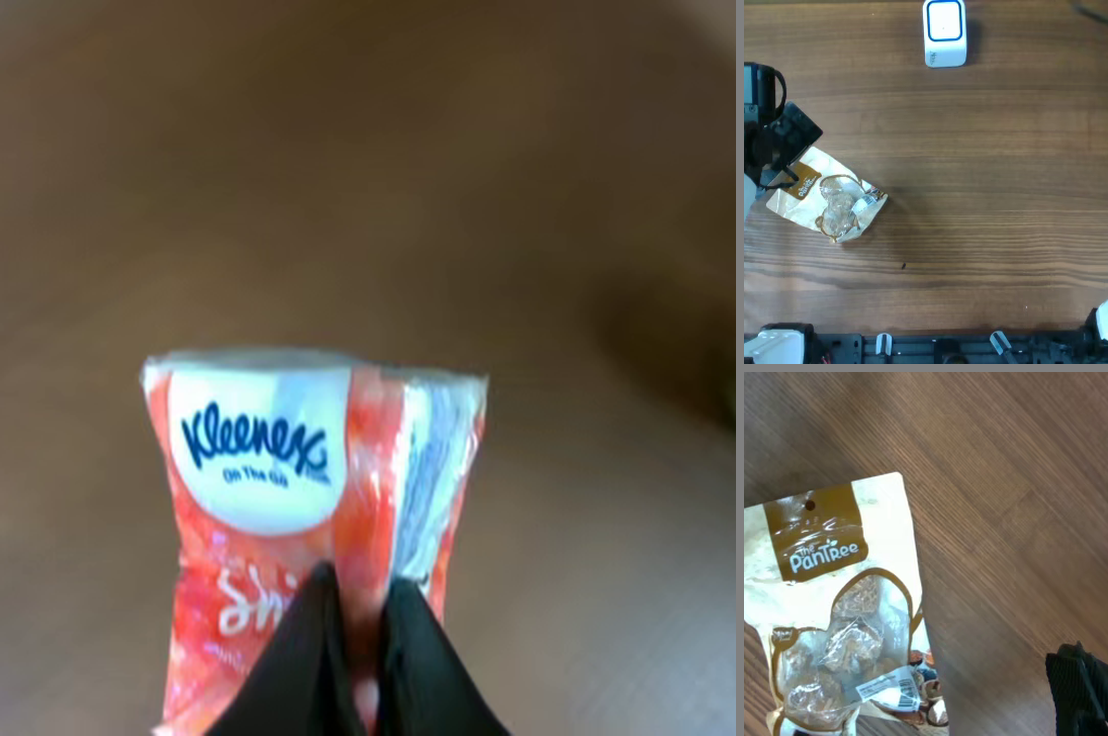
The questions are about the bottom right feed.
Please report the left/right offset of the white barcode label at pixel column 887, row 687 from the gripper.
Right by 9 millimeters.
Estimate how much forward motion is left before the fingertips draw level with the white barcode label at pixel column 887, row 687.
Approximately 124 millimeters.
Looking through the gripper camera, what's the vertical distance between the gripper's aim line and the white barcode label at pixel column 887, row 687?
Down by 149 millimeters.
